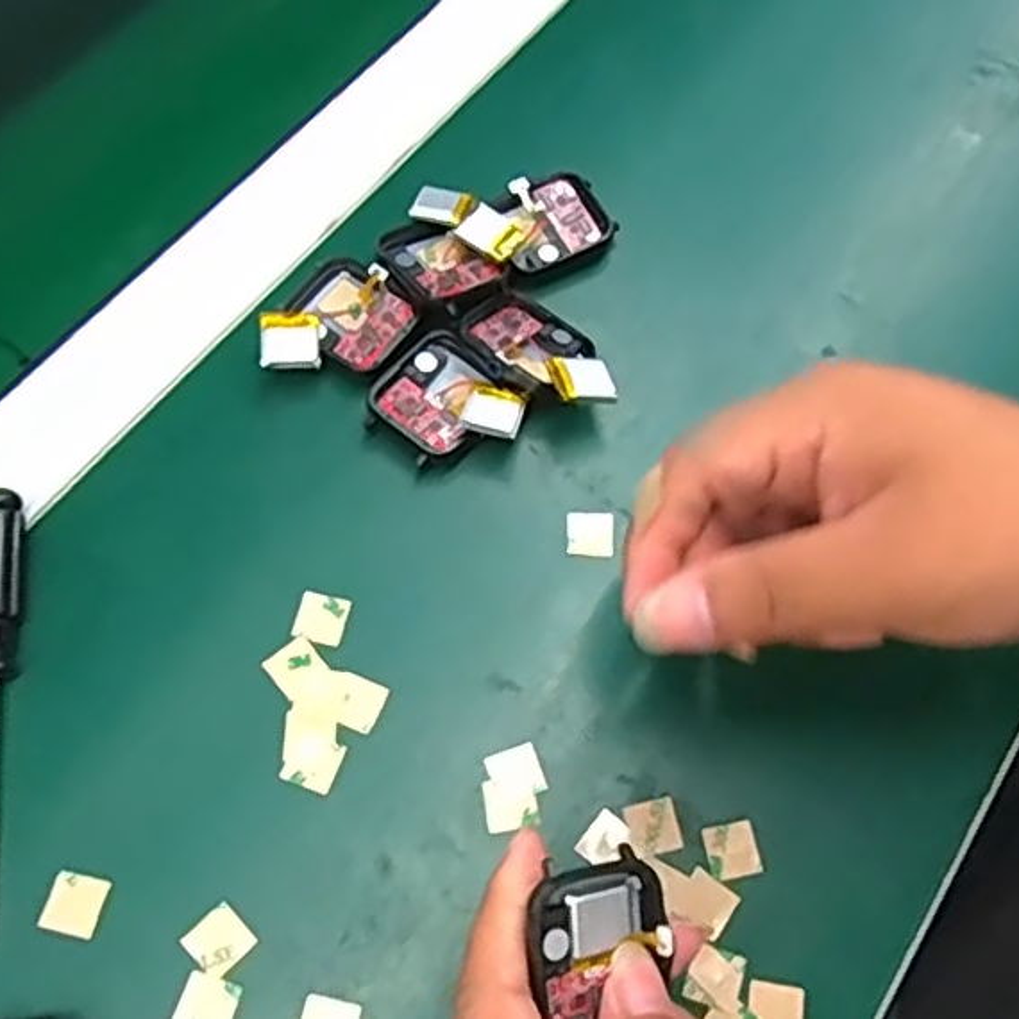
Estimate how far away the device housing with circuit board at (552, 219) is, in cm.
37.5
